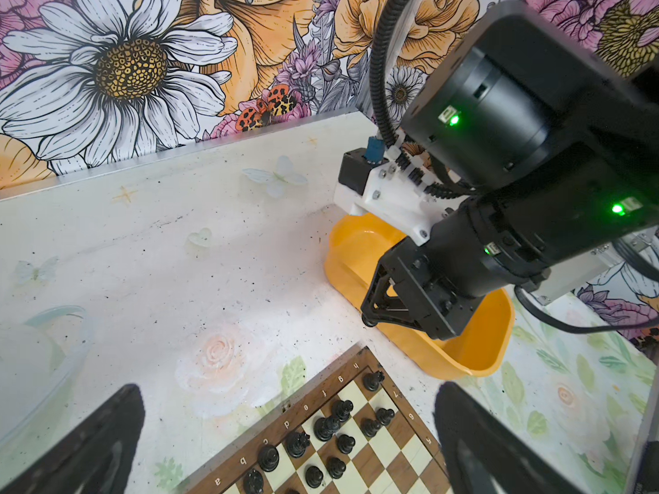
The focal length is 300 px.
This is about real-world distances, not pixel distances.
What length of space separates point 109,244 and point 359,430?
0.374 meters

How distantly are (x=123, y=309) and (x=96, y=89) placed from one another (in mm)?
294

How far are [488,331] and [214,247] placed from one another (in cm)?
39.1

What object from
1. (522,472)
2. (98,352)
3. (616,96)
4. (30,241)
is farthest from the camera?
(30,241)

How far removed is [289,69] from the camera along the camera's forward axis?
0.586 metres

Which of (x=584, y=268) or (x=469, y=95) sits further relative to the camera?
(x=584, y=268)

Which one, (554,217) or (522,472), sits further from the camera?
(554,217)

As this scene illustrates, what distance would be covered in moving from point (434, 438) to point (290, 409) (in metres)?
0.162

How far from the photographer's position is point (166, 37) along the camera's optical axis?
39.4 cm

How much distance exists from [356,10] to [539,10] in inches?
12.31

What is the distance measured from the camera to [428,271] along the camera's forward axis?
228 mm

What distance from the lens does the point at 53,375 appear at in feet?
0.908

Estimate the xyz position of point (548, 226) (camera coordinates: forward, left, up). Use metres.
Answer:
(0.174, -0.113, 0.011)

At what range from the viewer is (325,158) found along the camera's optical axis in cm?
61.8

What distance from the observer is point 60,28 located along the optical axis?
308 millimetres

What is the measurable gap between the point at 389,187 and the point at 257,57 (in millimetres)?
423

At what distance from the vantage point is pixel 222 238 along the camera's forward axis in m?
0.431

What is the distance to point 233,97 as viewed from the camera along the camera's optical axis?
0.541 metres

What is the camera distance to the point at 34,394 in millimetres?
264

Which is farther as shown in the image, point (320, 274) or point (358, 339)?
point (320, 274)

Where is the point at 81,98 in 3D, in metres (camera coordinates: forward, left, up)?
(0.371, 0.348, 0.196)

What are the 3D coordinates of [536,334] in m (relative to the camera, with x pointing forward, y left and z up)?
(0.517, -0.313, -0.123)

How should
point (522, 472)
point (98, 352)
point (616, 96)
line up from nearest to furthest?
1. point (522, 472)
2. point (616, 96)
3. point (98, 352)
